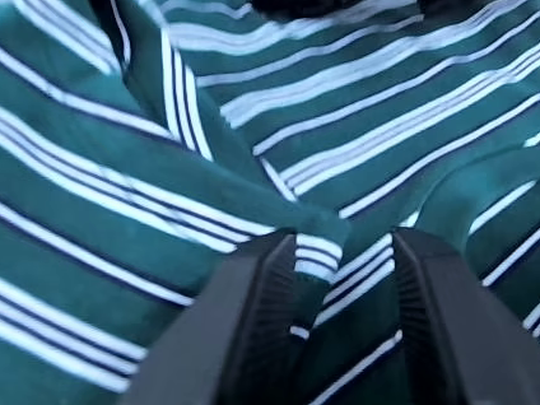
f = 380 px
Give the depth of the T-shirt at pixel (88, 201) relative to the camera. Round it.
13 centimeters
Okay, pixel (248, 23) versus pixel (266, 96): which one's closer to the camera?
pixel (266, 96)
Given pixel (399, 92) and pixel (172, 227), return the one farther from the camera.
pixel (399, 92)
Compare pixel (324, 189) with pixel (46, 311): which one is closer to the camera?
pixel (46, 311)
Less than 10 centimeters between the lens and pixel (306, 142)?
nope
